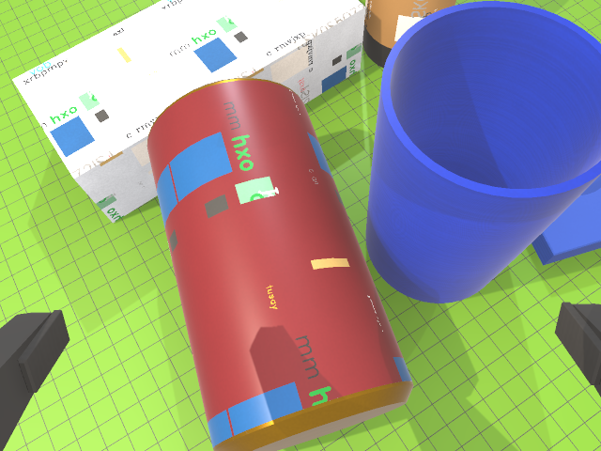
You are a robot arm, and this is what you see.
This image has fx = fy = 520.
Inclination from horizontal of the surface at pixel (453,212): 89°
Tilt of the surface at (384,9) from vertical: 0°
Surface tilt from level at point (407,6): 90°
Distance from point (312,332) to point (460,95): 10cm
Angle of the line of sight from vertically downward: 25°
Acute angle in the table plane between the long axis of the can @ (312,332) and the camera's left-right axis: 73°
